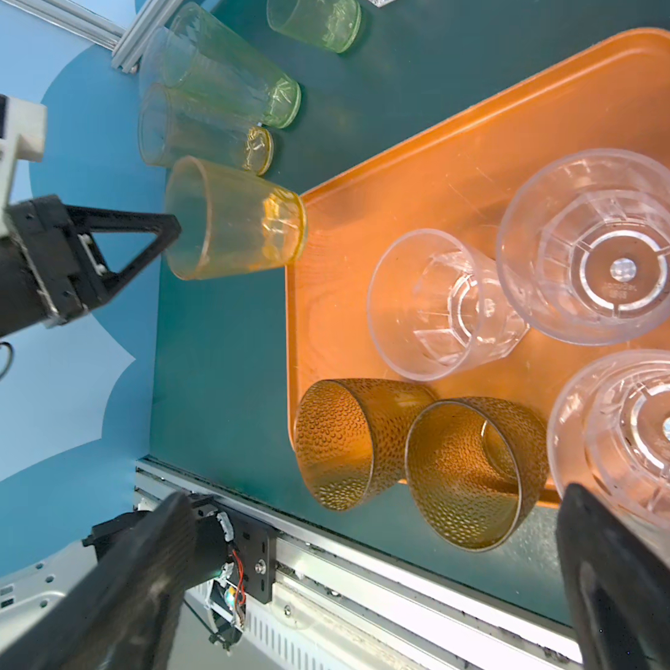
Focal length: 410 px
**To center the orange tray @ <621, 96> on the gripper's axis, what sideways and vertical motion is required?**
You'd move 17.0cm to the right and 6.3cm up.

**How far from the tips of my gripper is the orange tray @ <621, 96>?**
That's about 28.8cm.

